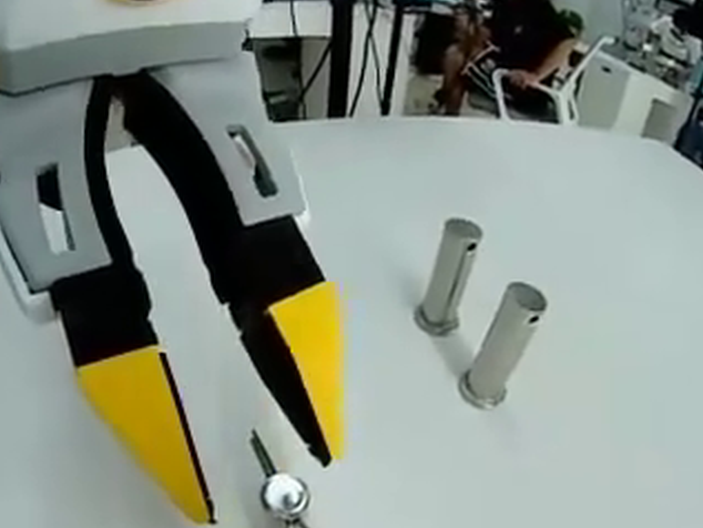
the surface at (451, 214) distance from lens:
0.383 m
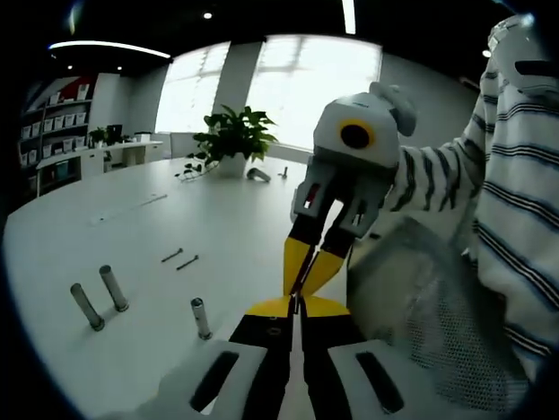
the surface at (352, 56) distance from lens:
1.860 m
